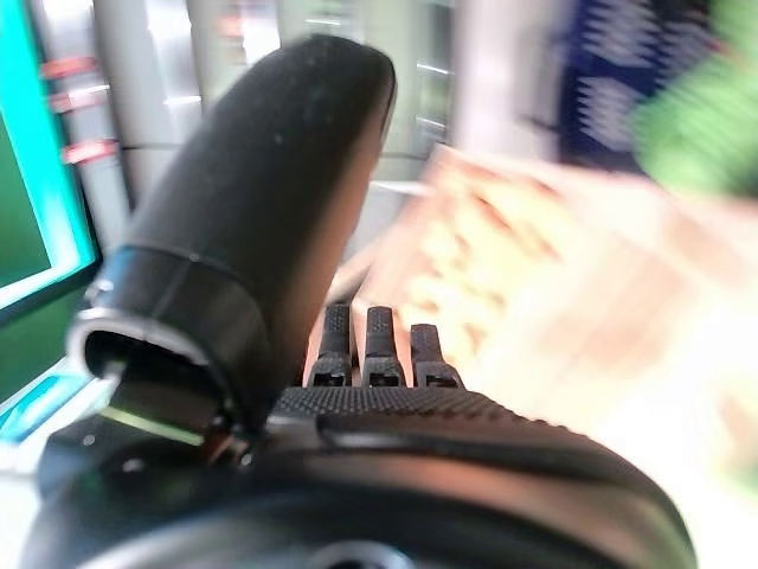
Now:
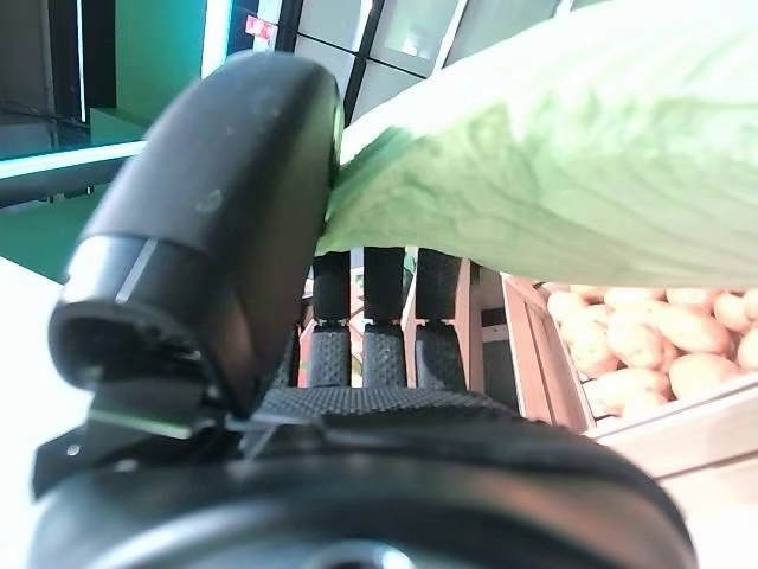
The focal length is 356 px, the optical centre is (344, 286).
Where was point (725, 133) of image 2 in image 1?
out of view
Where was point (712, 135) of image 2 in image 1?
out of view
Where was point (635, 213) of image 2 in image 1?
out of view
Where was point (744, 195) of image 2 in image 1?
out of view
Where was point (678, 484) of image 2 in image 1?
hidden
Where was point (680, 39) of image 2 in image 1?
out of view
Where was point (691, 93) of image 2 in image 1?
out of view
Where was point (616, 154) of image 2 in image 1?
out of view
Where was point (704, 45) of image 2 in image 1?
out of view
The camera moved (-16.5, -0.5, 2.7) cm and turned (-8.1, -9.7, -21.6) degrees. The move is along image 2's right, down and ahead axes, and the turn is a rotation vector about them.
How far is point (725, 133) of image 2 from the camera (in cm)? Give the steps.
In image 1: out of view, so can't triangulate
Estimated depth: about 7.2 cm
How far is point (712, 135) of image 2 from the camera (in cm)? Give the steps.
In image 1: out of view, so can't triangulate
Estimated depth: about 7.4 cm
